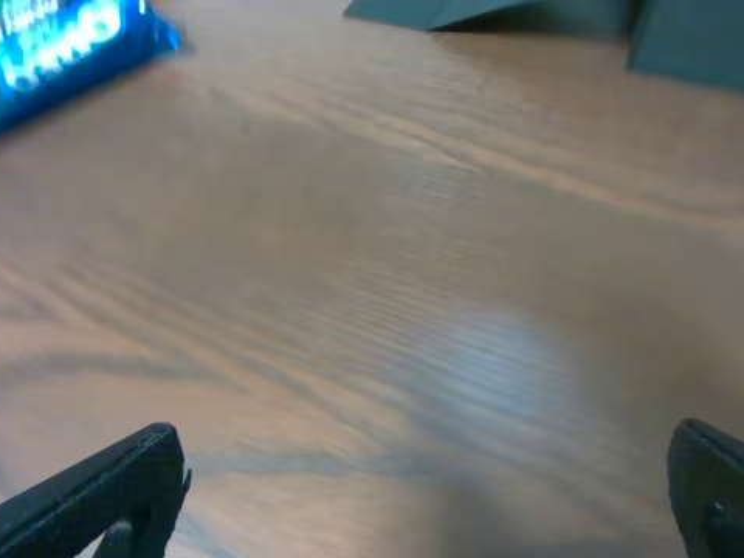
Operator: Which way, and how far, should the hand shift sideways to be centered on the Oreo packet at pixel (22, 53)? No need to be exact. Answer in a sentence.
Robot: Centering the tool tip on the Oreo packet at pixel (22, 53) calls for a sideways translation of 25 centimeters to the left.
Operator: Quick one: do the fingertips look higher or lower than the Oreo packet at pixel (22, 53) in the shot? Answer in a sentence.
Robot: In the shot, the fingertips appear lower than the Oreo packet at pixel (22, 53).
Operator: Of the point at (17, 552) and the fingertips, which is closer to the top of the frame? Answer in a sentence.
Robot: The fingertips are nearer the top of the frame than the point at (17, 552).
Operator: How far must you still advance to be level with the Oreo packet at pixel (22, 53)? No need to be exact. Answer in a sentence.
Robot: Ignoring sideways offset, the Oreo packet at pixel (22, 53) is ahead of the fingertips along the gripper's pointing direction by 26 centimeters.
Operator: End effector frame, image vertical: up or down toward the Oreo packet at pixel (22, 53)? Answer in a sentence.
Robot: For the jaws to point directly at the Oreo packet at pixel (22, 53), the camera frame direction is up.
